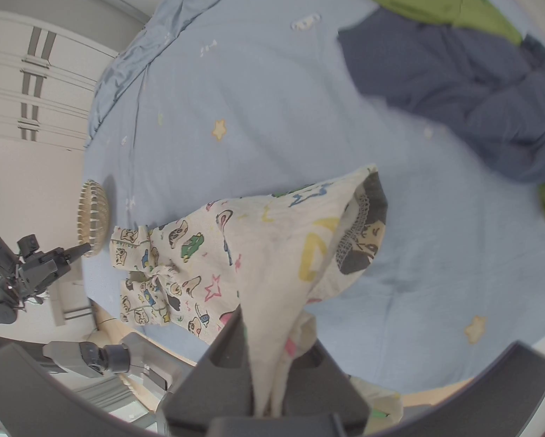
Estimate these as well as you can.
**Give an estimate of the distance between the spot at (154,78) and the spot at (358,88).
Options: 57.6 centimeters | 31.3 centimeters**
57.6 centimeters

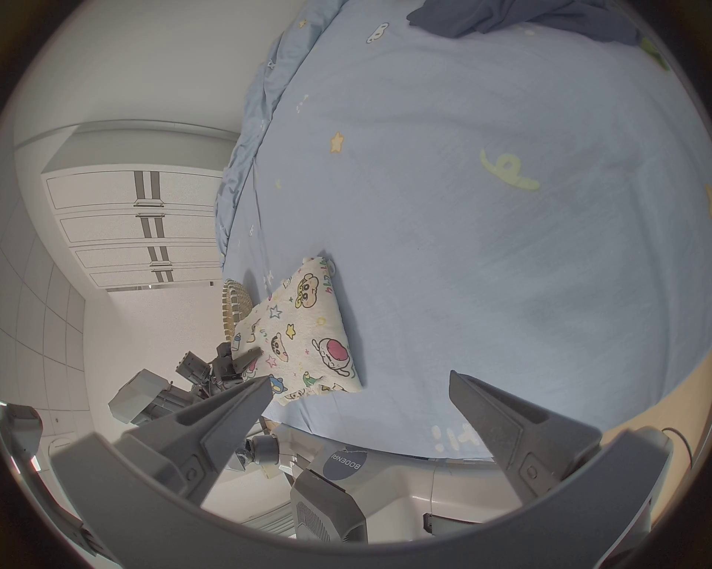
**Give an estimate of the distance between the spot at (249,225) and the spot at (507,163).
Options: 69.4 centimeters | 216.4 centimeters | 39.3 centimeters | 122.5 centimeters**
69.4 centimeters

